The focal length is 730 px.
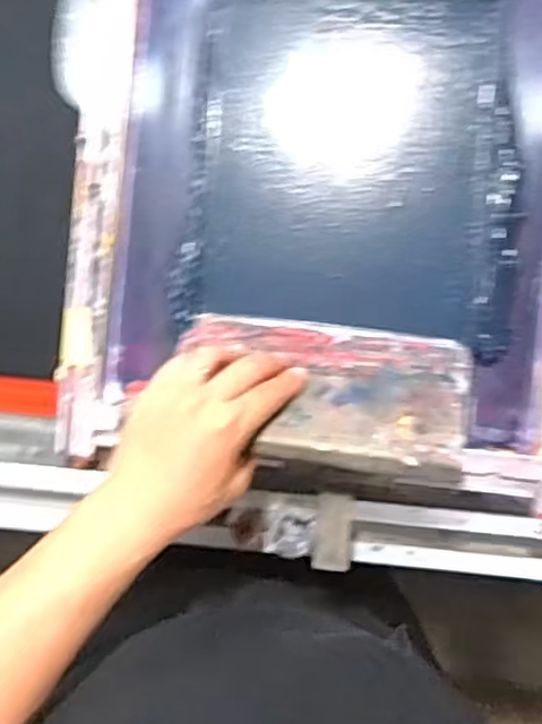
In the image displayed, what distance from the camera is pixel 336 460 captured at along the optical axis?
0.499 m

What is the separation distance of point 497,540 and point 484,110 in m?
0.342

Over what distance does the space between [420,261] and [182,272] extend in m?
0.188

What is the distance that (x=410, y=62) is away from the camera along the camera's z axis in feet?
1.857

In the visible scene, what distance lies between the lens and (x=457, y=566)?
60.3 cm

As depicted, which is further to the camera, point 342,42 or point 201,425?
point 342,42

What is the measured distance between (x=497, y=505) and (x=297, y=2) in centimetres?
42.0

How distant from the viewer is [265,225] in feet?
1.937

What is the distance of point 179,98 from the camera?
58.7 cm

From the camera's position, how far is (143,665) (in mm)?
415

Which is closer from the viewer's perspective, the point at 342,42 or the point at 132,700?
the point at 132,700

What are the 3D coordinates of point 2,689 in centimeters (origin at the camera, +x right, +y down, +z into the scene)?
(-13.6, 16.6, 36.4)

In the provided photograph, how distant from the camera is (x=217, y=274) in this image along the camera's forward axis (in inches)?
23.24

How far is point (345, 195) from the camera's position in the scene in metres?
0.584

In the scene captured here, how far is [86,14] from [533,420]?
47.0 cm

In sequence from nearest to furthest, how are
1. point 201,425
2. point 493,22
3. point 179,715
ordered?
1. point 179,715
2. point 201,425
3. point 493,22

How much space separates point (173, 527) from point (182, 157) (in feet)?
0.991

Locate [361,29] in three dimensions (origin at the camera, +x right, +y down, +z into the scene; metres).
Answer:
(0.069, -0.257, 0.568)

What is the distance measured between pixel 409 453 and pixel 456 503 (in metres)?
0.118

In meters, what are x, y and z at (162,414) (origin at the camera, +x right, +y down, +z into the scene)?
(-0.069, 0.033, 0.459)

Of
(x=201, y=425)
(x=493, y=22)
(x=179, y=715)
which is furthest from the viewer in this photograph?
(x=493, y=22)

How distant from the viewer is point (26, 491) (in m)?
0.666

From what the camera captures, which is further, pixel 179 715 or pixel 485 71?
pixel 485 71
